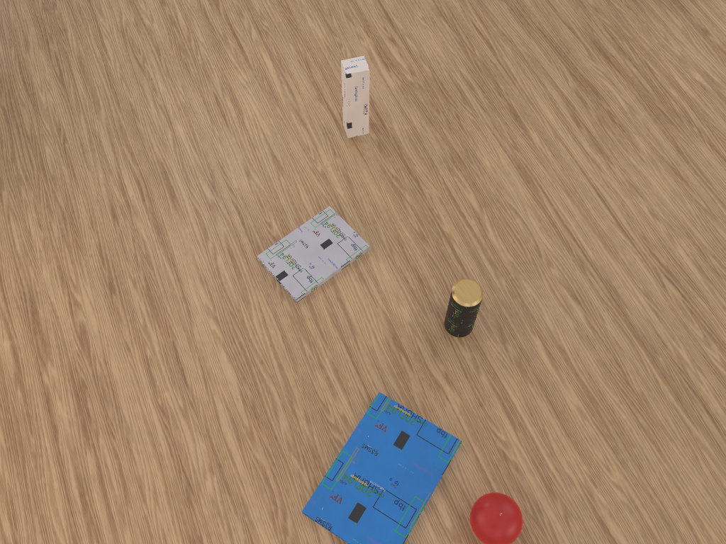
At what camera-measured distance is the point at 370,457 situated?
121.4cm

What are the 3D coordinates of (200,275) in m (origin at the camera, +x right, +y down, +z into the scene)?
(-0.309, 0.007, 1.393)

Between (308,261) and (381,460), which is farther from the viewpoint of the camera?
(308,261)

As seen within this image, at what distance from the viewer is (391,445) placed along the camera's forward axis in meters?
1.224

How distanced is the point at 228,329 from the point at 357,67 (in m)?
0.551

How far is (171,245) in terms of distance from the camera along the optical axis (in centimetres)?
142.5

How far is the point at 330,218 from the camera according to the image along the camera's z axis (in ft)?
4.728

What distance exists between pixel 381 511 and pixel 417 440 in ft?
0.430

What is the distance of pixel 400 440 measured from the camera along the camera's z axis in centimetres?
122.8

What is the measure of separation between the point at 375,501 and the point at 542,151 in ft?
2.630

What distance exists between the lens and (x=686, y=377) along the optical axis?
1295 mm

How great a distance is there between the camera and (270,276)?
1392mm

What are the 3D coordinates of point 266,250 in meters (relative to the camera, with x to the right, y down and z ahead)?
(-0.184, -0.041, 1.405)

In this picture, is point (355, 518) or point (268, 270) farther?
point (268, 270)

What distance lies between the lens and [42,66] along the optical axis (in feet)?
5.424

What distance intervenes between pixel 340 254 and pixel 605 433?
56.9 centimetres

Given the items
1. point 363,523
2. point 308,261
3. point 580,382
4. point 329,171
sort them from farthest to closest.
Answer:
point 329,171 > point 308,261 > point 580,382 > point 363,523
